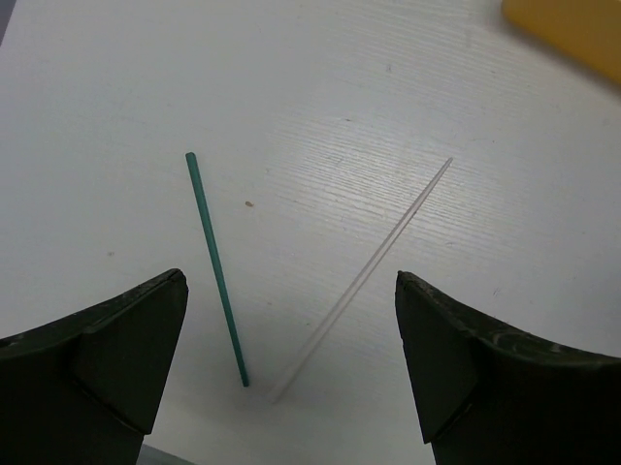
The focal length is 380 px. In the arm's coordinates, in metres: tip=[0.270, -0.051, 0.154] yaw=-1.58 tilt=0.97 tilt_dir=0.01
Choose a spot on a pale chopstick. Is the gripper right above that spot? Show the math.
Pale chopstick: at (362, 278)
Where the gripper would land: (303, 273)
Gap right in the image ≈ 0.045 m
Gap up in the image ≈ -0.005 m
Image right, in the arm's axes = (cos(yaw), sin(yaw)) = (cos(-1.58), sin(-1.58)) = (-0.009, -1.000)
Image up, in the arm's axes = (-sin(yaw), cos(yaw)) = (1.000, -0.009)
Move = gap right × image right + gap up × image up = 0.045 × (-0.009, -1.000) + (-0.005) × (1.000, -0.009) = (-0.005, -0.045) m
Goal = tip + move = (0.270, -0.051) + (-0.005, -0.045) = (0.265, -0.096) m
Distance to move = √((-0.005)² + (-0.045)²) = 0.045 m
Lined up (within 0.02 m)? 0.045 ≥ 0.02, so no
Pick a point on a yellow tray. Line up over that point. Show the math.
Yellow tray: at (572, 29)
Where the gripper would land: (303, 273)
Gap right in the image ≈ 0.189 m
Gap up in the image ≈ 0.171 m
Image right, in the arm's axes = (cos(yaw), sin(yaw)) = (cos(-1.58), sin(-1.58)) = (-0.009, -1.000)
Image up, in the arm's axes = (-sin(yaw), cos(yaw)) = (1.000, -0.009)
Move = gap right × image right + gap up × image up = 0.189 × (-0.009, -1.000) + 0.171 × (1.000, -0.009) = (0.169, -0.191) m
Goal = tip + move = (0.270, -0.051) + (0.169, -0.191) = (0.439, -0.242) m
Distance to move = √(0.169² + (-0.191)²) = 0.255 m
Lined up to begin with (within 0.02 m)? 0.255 ≥ 0.02, so no
